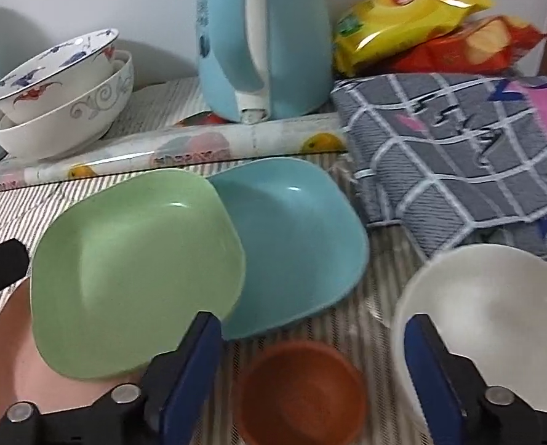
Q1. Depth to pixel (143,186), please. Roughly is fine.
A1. It's about 26 cm away.

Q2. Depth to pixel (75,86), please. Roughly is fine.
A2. It's about 34 cm away.

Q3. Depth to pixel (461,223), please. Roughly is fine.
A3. It's about 20 cm away.

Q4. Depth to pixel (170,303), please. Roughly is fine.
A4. It's about 22 cm away.

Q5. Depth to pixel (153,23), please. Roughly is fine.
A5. It's about 43 cm away.

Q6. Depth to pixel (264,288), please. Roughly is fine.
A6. It's about 26 cm away.

